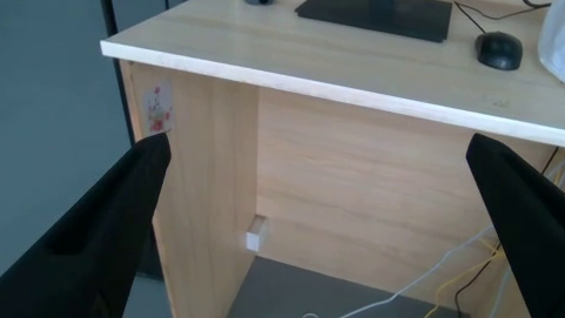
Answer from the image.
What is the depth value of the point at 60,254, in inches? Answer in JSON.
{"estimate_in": 3.2}
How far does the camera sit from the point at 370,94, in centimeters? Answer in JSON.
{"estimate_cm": 41.1}
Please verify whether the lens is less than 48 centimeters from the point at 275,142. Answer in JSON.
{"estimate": false}
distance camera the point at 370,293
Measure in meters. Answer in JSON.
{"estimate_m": 1.283}
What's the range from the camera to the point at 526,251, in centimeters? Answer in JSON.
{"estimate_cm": 9.7}
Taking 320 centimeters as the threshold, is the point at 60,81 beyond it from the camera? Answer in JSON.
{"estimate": false}
